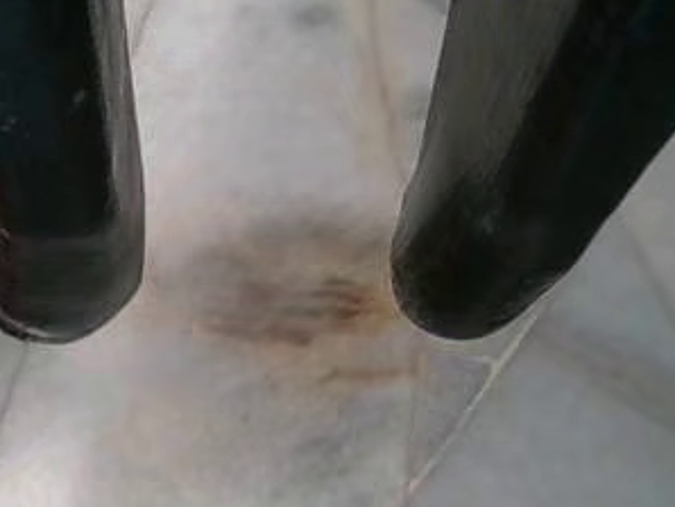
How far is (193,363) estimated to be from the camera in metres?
0.589

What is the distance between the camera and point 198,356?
59.1 centimetres

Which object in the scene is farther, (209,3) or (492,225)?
(209,3)

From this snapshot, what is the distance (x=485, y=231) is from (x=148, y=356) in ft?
1.723

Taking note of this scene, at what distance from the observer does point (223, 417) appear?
0.586 metres

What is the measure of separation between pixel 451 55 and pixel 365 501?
531mm

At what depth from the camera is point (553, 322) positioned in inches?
25.76

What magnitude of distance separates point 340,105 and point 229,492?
28.1 cm

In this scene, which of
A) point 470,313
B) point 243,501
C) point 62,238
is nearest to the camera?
point 62,238

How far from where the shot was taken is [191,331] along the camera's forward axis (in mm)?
594

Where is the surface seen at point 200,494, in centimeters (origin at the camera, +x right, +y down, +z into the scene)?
(-9.0, 15.8, 57.2)

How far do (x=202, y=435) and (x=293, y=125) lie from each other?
0.226m

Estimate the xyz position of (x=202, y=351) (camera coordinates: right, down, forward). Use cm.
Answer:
(-9.1, 6.6, 59.2)

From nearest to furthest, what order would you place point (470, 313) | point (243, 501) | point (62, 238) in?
point (62, 238)
point (470, 313)
point (243, 501)

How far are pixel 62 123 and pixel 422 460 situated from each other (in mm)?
574

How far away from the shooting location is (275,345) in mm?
605

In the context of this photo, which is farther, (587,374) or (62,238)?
(587,374)

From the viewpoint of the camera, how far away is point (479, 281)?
89mm

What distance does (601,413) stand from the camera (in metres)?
0.648

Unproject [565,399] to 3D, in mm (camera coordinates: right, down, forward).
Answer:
(155, 102, 643)

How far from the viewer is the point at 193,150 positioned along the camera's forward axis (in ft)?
2.033

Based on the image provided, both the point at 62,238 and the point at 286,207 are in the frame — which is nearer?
the point at 62,238

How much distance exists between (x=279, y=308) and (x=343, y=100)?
158mm
